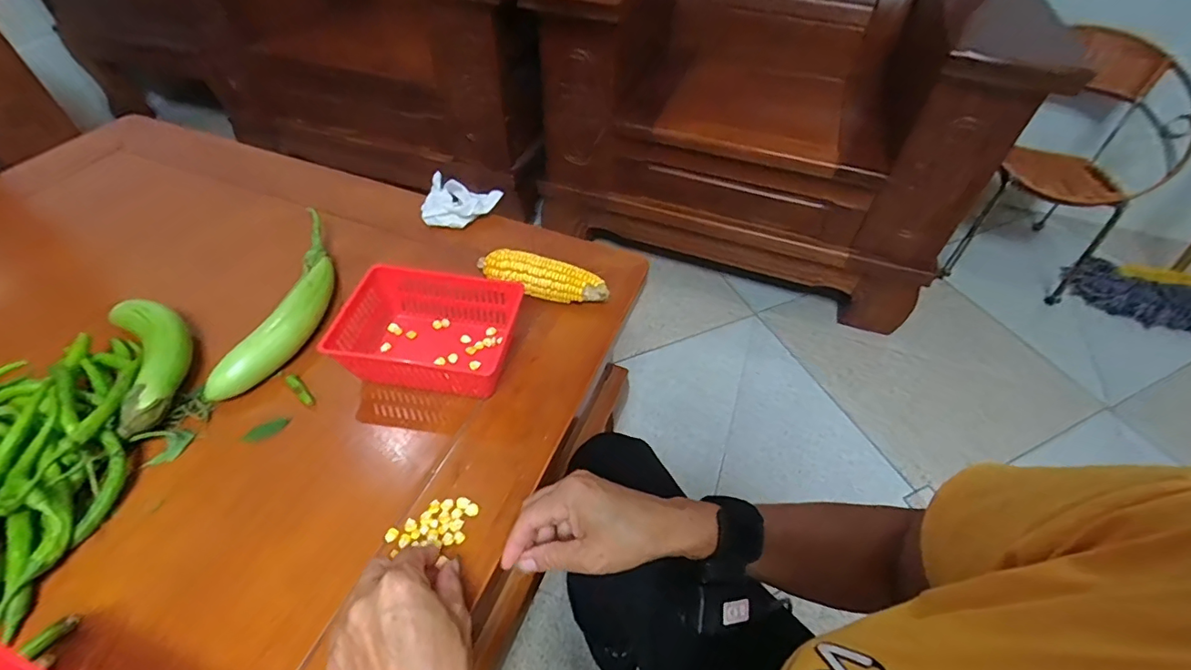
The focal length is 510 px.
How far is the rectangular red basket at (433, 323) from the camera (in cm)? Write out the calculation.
Edges: (330, 323), (509, 348)
True size ≈ 17.3 cm
Size in pixels = sqrt((509 - 330)^2 + (348 - 323)^2) = 181 px
Distance = focal length * true size / size in pixels = 510 * 17.3 / 181 = 48.7 cm
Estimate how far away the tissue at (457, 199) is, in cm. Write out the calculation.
Edges: (431, 179), (500, 200)
True size ≈ 9.0 cm
Size in pixels = sqrt((500 - 431)^2 + (200 - 179)^2) = 72 px
Distance = focal length * true size / size in pixels = 510 * 9.0 / 72 = 63.8 cm
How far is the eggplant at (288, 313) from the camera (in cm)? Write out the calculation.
Edges: (319, 216), (205, 402)
True size ≈ 22.8 cm
Size in pixels = sqrt((319 - 205)^2 + (402 - 216)^2) = 218 px
Distance = focal length * true size / size in pixels = 510 * 22.8 / 218 = 53.3 cm
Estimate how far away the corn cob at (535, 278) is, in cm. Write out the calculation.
Edges: (477, 261), (609, 297)
True size ≈ 15.0 cm
Size in pixels = sqrt((609 - 477)^2 + (297 - 261)^2) = 137 px
Distance = focal length * true size / size in pixels = 510 * 15.0 / 137 = 55.8 cm
